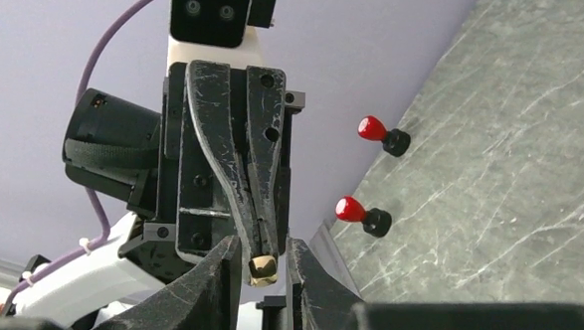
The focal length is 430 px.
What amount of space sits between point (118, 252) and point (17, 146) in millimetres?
428

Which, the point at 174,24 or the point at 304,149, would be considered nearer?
the point at 174,24

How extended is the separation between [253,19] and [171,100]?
6.9cm

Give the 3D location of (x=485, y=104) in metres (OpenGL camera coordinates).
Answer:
(0.243, 0.075, -0.554)

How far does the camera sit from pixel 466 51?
25.17 inches

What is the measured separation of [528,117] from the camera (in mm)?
481

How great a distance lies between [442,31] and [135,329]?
0.722 metres

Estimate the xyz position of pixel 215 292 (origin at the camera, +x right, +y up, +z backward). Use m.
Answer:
(-0.018, -0.030, -0.100)

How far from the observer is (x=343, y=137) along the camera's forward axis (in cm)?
73.3

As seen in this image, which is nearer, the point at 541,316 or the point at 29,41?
the point at 541,316

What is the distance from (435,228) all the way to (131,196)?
0.376 meters

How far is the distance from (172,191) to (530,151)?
1.272 ft

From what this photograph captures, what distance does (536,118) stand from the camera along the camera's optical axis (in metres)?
0.471

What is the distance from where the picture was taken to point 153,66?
0.640 m

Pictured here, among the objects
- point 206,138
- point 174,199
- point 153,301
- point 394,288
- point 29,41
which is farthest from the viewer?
point 29,41

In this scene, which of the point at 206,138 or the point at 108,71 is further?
the point at 108,71

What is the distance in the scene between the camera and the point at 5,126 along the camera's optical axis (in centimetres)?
64.3

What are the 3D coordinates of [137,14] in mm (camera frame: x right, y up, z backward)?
(-217, 211, -612)

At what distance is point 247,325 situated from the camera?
0.472 metres

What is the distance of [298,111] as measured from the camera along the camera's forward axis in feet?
0.844

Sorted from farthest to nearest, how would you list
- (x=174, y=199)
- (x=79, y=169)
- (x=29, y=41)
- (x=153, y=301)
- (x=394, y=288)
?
1. (x=29, y=41)
2. (x=394, y=288)
3. (x=79, y=169)
4. (x=174, y=199)
5. (x=153, y=301)

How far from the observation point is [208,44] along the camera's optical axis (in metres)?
0.248

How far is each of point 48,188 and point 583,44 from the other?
754 mm
